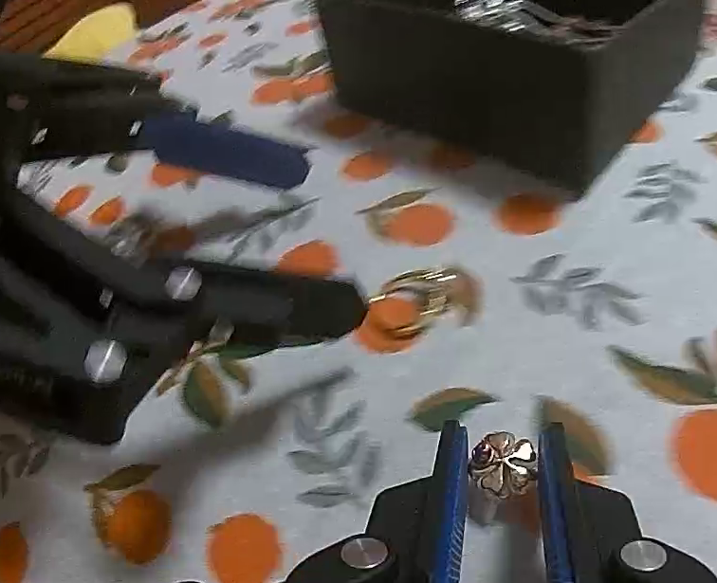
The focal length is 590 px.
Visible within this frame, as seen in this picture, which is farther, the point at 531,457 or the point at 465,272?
the point at 465,272

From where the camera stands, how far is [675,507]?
11.5 cm

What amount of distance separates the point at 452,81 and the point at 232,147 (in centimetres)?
8.0

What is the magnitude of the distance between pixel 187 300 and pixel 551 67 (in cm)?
12.5

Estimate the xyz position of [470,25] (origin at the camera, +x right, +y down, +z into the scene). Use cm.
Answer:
(3.3, -8.6, 17.3)

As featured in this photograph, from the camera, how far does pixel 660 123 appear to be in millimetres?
210

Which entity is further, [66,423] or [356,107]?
[356,107]

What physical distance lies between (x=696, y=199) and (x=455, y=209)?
0.281ft

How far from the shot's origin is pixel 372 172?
222 millimetres

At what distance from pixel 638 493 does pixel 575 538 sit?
5.3 centimetres

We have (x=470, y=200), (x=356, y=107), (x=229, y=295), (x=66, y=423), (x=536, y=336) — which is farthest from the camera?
(x=356, y=107)

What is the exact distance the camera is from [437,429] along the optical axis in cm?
14.4

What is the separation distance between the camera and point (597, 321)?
0.15 meters

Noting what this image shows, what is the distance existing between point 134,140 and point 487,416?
13.7 centimetres

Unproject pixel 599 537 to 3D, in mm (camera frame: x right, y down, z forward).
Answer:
(36, 39, 79)

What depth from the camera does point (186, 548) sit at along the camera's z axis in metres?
0.14

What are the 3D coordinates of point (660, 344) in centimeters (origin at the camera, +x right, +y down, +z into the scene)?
(8.2, 1.5, 14.4)

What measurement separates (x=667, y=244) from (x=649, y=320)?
3.4cm

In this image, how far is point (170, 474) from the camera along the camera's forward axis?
15.3 centimetres

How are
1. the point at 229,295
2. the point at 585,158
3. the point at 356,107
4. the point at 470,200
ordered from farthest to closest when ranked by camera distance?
the point at 356,107
the point at 470,200
the point at 585,158
the point at 229,295

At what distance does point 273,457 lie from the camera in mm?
150

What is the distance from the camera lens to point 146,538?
0.14 m
